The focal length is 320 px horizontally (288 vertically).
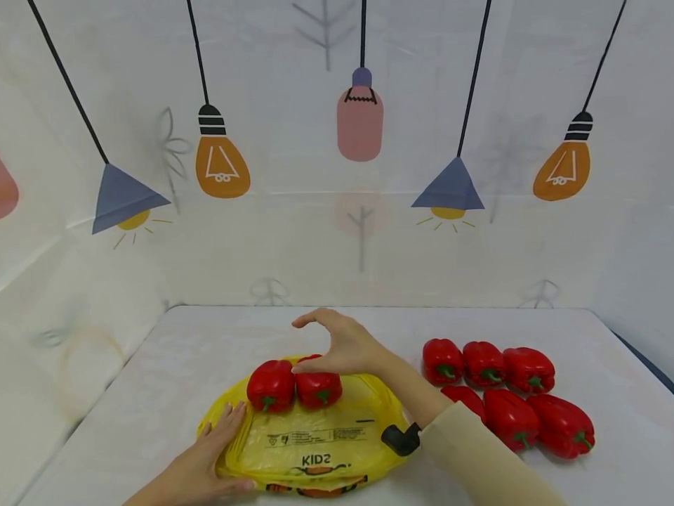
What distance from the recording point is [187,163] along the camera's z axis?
23.73 inches

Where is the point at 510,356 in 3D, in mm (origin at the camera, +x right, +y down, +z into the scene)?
(304, 202, 546)

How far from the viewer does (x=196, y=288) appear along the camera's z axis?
746 mm

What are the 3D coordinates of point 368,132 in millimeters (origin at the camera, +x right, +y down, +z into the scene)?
(54, -224, 539)

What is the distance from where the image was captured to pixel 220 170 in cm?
58.4

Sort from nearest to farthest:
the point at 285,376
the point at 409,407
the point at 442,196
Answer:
1. the point at 409,407
2. the point at 285,376
3. the point at 442,196

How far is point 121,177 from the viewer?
569 mm

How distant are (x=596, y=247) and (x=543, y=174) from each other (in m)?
0.220

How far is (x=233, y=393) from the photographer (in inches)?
21.02

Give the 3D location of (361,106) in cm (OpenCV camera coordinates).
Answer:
(4.0, -26.2, 51.8)

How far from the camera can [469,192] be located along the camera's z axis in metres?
0.585

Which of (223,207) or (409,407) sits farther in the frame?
(223,207)

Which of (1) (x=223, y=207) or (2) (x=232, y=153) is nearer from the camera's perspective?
(2) (x=232, y=153)

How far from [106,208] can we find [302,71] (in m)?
0.407

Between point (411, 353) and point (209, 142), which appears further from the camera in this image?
point (411, 353)

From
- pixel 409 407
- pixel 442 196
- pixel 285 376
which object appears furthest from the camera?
pixel 442 196

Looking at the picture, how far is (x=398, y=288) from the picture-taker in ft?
2.408

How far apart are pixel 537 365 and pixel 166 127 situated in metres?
0.778

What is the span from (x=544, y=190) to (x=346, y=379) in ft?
1.757

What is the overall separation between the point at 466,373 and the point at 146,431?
0.528 m

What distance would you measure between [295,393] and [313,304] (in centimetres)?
25.9

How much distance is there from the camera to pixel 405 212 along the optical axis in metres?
0.622

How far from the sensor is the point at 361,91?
507 millimetres
